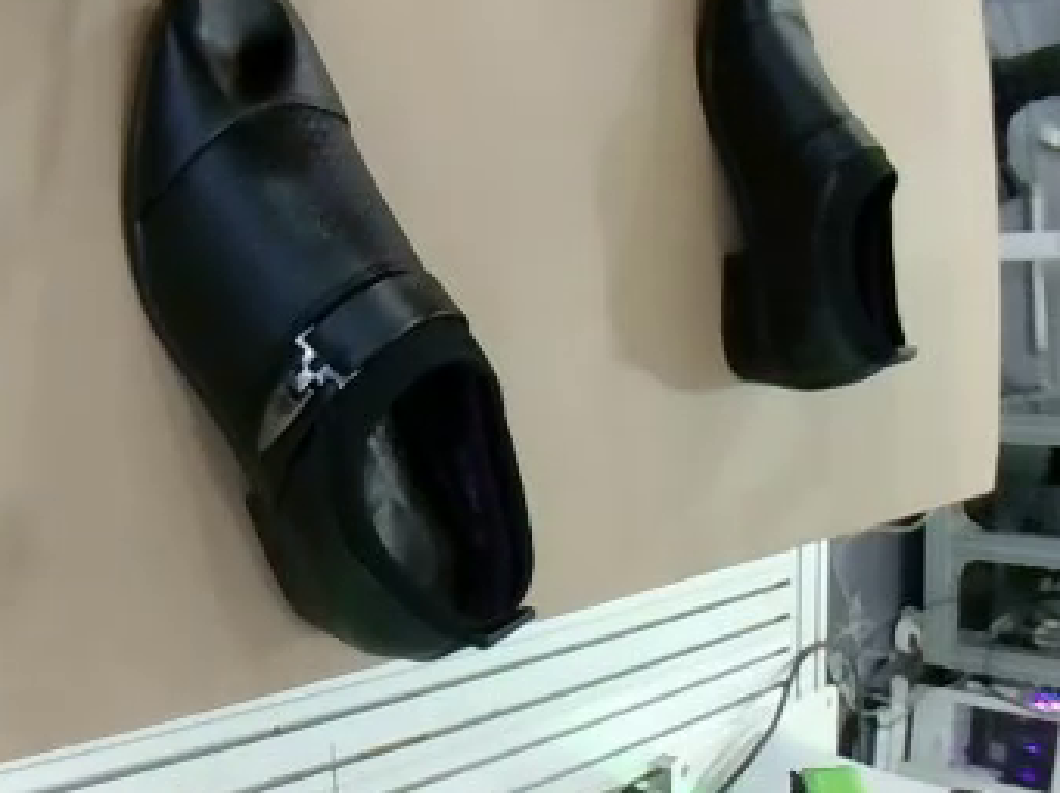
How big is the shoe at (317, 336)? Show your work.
Real size ≈ 26.2 cm
Opposite edges: (159, 12), (469, 646)
Size in pixels = √((469 − 159)² + (646 − 12)²) = 706 px
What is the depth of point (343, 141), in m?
0.399
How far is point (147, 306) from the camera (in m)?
0.404
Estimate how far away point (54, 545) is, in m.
0.391
